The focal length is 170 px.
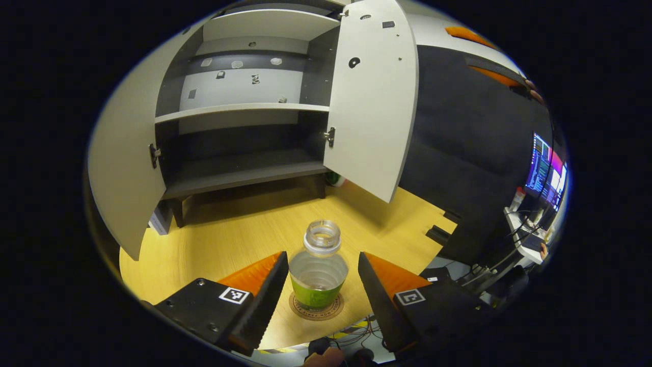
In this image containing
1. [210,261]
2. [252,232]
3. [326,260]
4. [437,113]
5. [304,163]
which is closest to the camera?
[326,260]

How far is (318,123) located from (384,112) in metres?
0.251

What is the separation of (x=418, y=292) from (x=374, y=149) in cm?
29.3

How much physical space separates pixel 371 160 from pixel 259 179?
10.35 inches

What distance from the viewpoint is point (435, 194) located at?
1.032 metres

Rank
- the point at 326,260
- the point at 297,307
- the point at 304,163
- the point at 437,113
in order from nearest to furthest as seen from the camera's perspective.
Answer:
the point at 326,260 → the point at 297,307 → the point at 304,163 → the point at 437,113

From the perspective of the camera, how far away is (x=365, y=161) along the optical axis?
1.095 feet

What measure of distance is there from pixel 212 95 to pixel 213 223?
1.631 feet

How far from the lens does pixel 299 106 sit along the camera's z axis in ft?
1.115

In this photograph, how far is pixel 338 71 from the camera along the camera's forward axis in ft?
1.104

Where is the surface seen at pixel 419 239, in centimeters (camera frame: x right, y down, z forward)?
(26.0, 16.7, 36.8)

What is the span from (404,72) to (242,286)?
0.387 meters

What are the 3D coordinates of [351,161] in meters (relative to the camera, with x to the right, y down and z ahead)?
(0.063, -0.064, 0.371)

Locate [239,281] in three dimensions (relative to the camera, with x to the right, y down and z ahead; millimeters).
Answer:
(-58, 73, 81)

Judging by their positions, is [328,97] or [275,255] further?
[328,97]

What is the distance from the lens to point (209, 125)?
0.425 meters

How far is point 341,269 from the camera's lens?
0.131 m

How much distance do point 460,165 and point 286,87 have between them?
4.242ft

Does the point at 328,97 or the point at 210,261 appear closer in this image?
the point at 210,261

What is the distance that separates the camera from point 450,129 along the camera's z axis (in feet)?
2.855

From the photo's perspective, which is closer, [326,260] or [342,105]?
[326,260]

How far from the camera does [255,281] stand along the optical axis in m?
0.085

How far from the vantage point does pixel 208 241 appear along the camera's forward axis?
0.285 m
